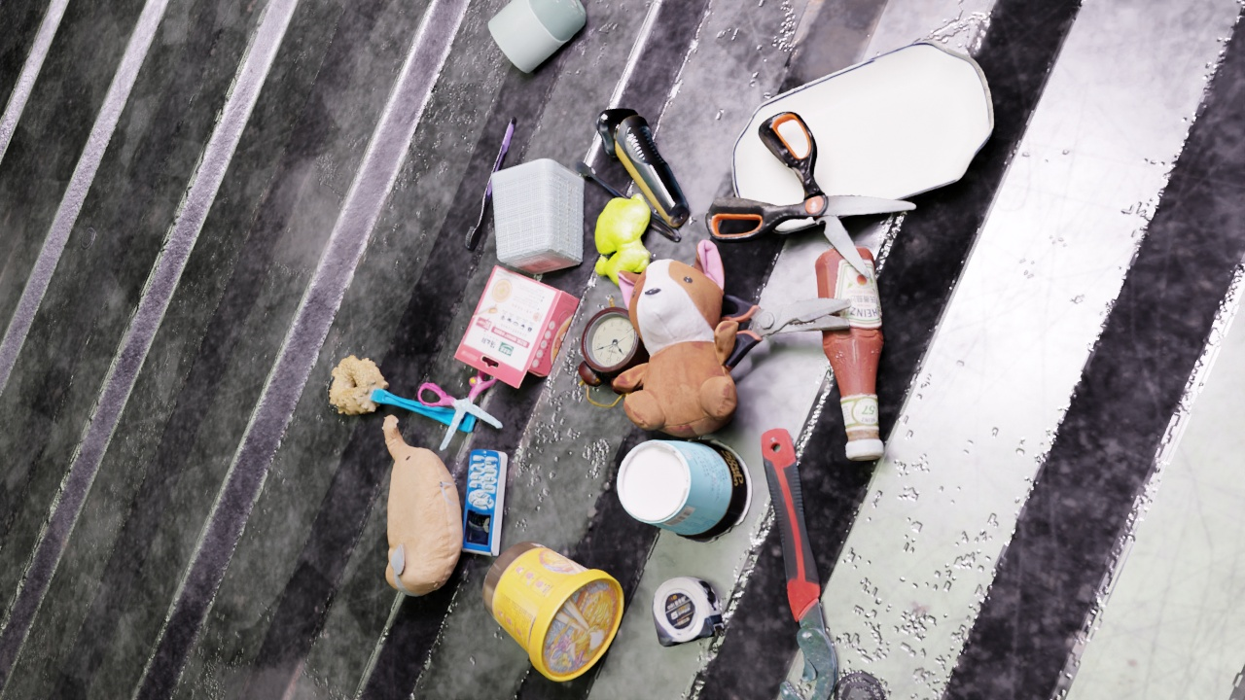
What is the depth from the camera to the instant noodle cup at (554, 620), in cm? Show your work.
Opposite edges: (502, 552), (603, 653)
Actual size across the view ≈ 15.2 cm
Size in pixels = √((603 − 502)² + (653 − 552)²) = 143 px
Focal length ≈ 890 px
Distance from the camera = focal length × actual size / size in pixels = 890 × 15.2 / 143 = 94.6 cm
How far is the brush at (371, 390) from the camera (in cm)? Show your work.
Opposite edges: (329, 398), (476, 419)
Actual size across the view ≈ 19.5 cm
Size in pixels = √((476 − 329)² + (419 − 398)²) = 148 px
Distance from the camera = focal length × actual size / size in pixels = 890 × 19.5 / 148 = 117.3 cm
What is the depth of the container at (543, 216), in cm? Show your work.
Opposite edges: (538, 158), (538, 273)
Actual size across the view ≈ 13.9 cm
Size in pixels = 273 − 158 = 115 px
Distance from the camera = focal length × actual size / size in pixels = 890 × 13.9 / 115 = 107.6 cm
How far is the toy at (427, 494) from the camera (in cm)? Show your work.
Opposite edges: (396, 417), (400, 592)
Actual size across the view ≈ 21.3 cm
Size in pixels = √((400 − 396)² + (592 − 417)²) = 175 px
Distance from the camera = focal length × actual size / size in pixels = 890 × 21.3 / 175 = 108.3 cm
